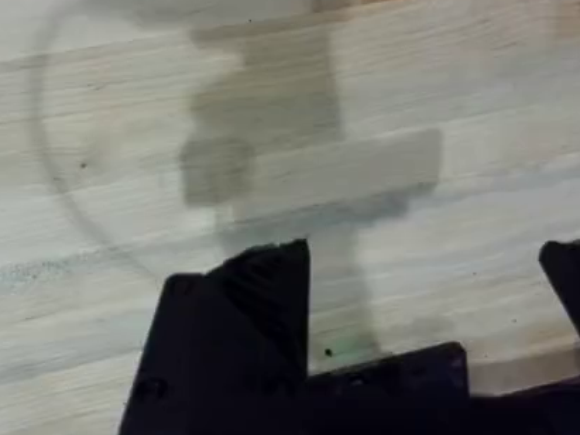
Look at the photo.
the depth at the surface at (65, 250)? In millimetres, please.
approximately 383 mm

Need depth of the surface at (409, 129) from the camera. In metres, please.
approximately 0.389 m

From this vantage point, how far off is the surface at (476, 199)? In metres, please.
approximately 0.414 m

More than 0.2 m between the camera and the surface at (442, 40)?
yep

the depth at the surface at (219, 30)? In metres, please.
approximately 0.351 m

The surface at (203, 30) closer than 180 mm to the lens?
nope

